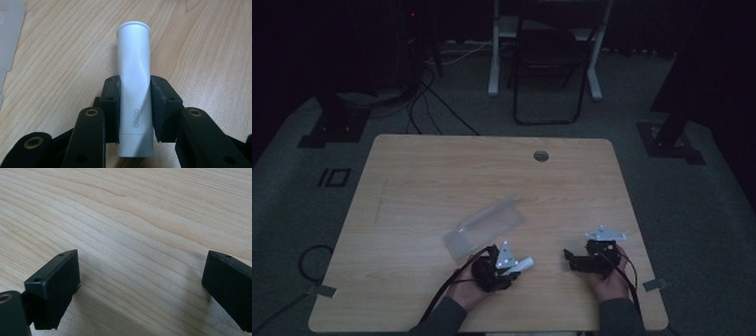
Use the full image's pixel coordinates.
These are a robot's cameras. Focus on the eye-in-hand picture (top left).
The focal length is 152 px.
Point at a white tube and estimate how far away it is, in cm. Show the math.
Pixel: (134, 87)
Edge pixels: (134, 21), (135, 157)
Size in pixels = sqrt((135 - 134)^2 + (157 - 21)^2) = 136 px
Physical size ≈ 7.5 cm
Depth = focal length * physical size / size in pixels = 152 * 7.5 / 136 = 8.4 cm
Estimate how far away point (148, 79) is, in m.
0.087
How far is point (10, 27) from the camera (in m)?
0.132
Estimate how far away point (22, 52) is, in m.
0.129
